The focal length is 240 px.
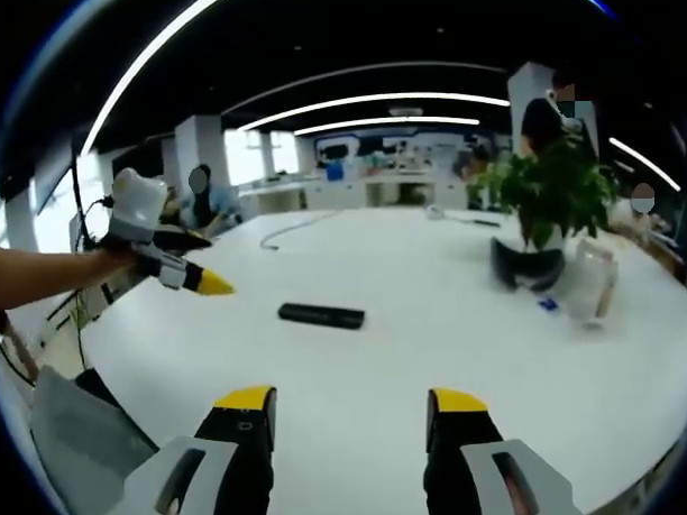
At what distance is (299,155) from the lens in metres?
5.170

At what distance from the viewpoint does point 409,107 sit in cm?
419.4

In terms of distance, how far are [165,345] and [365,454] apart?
39.3 cm

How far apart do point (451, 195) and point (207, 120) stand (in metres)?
3.752

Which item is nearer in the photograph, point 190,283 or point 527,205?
point 190,283

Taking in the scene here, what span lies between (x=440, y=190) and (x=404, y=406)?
8.013ft

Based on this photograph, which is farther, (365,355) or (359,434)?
(365,355)

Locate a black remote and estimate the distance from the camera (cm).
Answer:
(321,315), 36.8 cm

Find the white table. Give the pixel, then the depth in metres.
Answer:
[437,357], 0.274 metres

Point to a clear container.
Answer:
(588, 284)

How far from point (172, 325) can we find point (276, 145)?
5.412 meters

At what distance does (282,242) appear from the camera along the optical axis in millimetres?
785

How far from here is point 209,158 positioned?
3.126 meters

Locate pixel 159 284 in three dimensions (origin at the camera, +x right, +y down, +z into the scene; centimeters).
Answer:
(-59.2, 7.5, 59.5)

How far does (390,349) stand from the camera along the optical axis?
0.300 metres

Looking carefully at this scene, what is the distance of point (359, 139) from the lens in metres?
4.678

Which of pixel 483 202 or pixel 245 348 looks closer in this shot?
pixel 245 348

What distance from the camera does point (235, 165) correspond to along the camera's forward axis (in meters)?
4.038

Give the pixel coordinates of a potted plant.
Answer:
[549, 211]

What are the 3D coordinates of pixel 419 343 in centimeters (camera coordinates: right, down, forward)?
(10.5, 11.9, 30.2)

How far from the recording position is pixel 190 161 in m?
2.961
